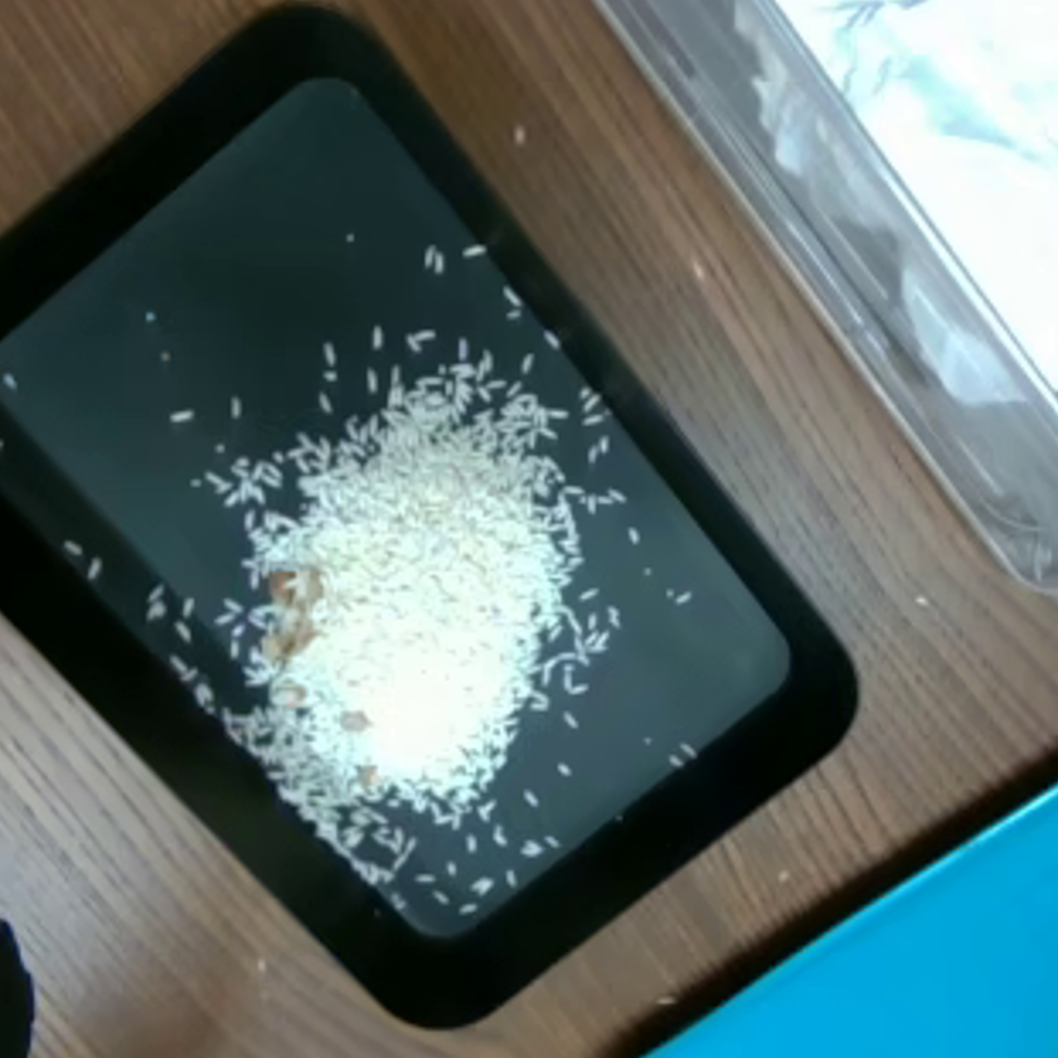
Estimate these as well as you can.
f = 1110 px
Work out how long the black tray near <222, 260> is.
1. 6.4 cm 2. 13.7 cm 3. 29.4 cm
3

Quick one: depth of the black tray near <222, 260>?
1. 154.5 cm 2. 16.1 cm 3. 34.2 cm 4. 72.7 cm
3

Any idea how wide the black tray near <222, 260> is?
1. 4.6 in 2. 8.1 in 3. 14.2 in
2

